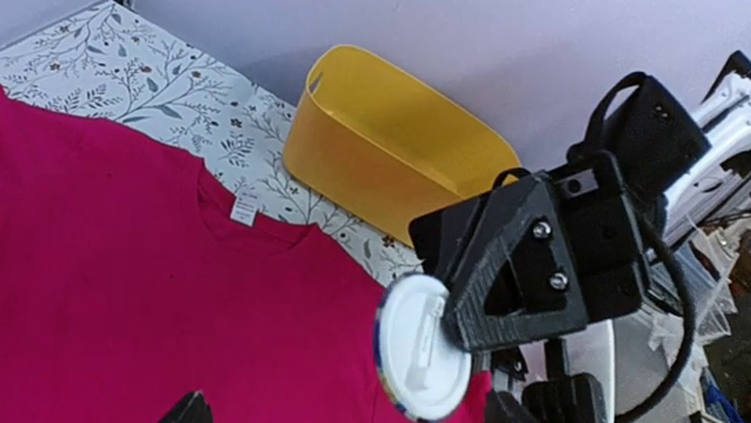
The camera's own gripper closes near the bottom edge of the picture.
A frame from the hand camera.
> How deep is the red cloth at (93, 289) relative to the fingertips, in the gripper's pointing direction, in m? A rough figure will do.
That'd be 0.22 meters.
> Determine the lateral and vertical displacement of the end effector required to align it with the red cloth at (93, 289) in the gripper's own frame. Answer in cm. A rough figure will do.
Shift 22 centimeters left and 16 centimeters down.
